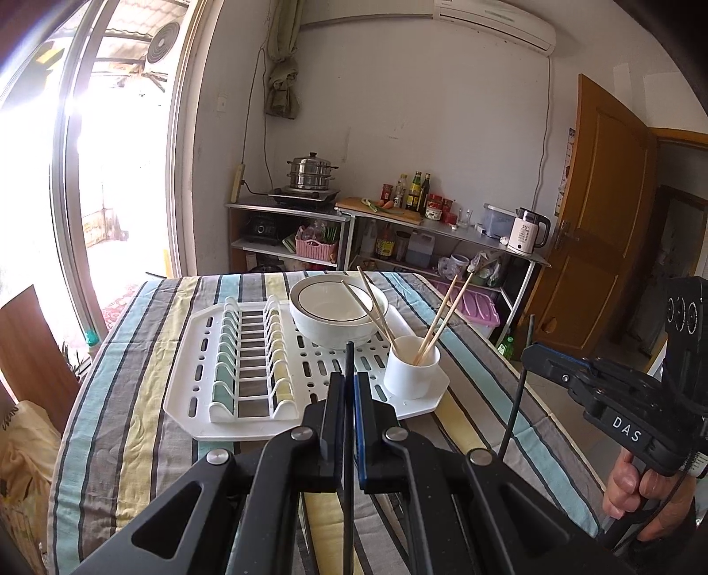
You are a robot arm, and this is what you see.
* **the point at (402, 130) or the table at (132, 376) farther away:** point at (402, 130)
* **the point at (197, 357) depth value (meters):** 0.36
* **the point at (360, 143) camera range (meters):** 1.52
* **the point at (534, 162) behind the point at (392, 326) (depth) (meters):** 0.78
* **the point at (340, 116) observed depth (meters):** 1.45
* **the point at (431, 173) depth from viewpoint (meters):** 1.51
